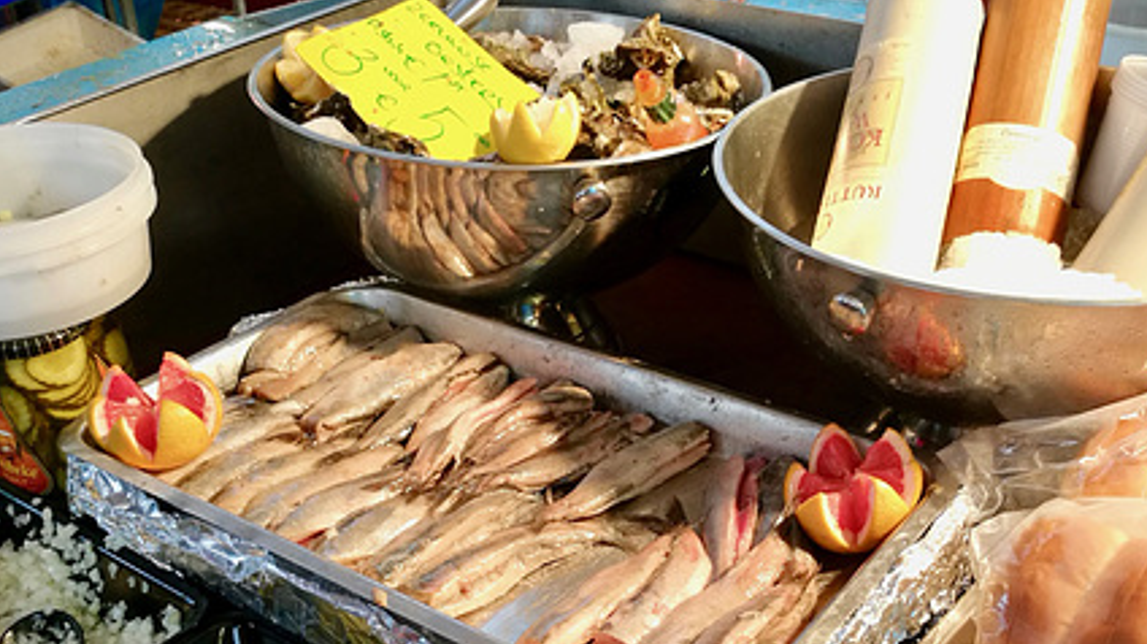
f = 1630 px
Measured from the camera, the spot at pixel (104, 488) is 1.058 m away.
Measured from the camera, the large metal bowl at (509, 204) is 1.120 m away.
The camera is separated from the spot at pixel (477, 255) by 1.169 m.
In this image, the depth of the spot at pixel (488, 382) is roughly 1.158 m.
Measured from the camera, the spot at pixel (677, 163) is 1.149 m away.
